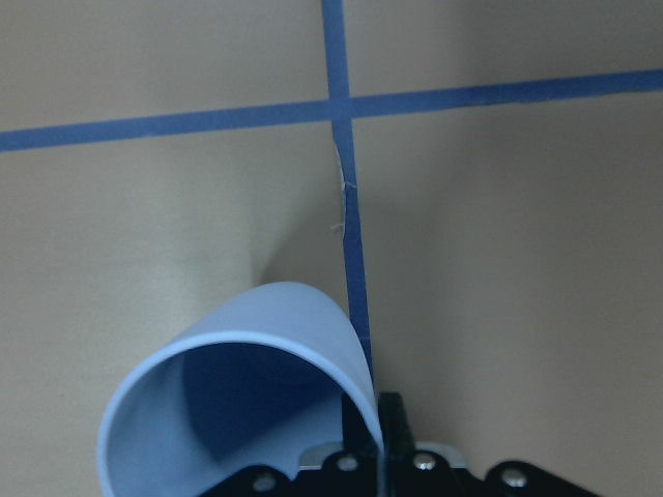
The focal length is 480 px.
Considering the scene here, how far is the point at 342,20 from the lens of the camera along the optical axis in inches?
9.66

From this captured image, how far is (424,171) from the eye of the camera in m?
0.254

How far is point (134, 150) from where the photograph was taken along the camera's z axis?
258mm

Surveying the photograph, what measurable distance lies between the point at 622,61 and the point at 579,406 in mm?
187

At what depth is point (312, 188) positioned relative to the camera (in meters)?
0.258

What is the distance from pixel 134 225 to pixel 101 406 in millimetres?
111

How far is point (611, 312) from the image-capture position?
0.861 feet

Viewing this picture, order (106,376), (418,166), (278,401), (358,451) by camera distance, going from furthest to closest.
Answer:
(106,376), (418,166), (278,401), (358,451)

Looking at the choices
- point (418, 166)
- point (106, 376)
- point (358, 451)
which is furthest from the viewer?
point (106, 376)

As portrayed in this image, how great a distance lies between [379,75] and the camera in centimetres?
24.8

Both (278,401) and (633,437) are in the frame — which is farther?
(633,437)

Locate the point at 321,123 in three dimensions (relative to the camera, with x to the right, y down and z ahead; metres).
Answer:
(-0.008, -0.065, 0.253)

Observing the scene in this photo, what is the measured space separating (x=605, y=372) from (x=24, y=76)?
1.168ft

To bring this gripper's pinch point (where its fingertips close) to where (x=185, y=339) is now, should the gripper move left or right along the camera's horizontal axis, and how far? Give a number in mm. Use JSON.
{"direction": "left", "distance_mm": 54}

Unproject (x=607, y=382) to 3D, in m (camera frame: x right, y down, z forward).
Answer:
(0.153, 0.076, 0.269)

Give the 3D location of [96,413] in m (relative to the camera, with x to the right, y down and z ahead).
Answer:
(-0.141, 0.098, 0.282)

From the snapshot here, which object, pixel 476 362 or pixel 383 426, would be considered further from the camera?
pixel 476 362

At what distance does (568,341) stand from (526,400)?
1.61 inches

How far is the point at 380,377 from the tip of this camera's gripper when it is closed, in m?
0.114

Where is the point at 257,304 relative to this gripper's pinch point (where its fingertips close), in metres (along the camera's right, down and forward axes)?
(-0.041, -0.037, 0.018)

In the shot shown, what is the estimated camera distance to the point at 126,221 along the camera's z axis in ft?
0.867

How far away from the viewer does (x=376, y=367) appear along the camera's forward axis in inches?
10.69

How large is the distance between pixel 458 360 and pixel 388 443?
0.496 ft

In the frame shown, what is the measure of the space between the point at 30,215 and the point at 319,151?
6.49 inches

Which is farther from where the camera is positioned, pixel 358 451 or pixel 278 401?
pixel 278 401

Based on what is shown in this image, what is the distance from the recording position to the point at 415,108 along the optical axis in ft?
0.819

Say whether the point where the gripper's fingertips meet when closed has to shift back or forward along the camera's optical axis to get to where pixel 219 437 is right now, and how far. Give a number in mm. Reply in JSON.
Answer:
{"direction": "forward", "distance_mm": 30}
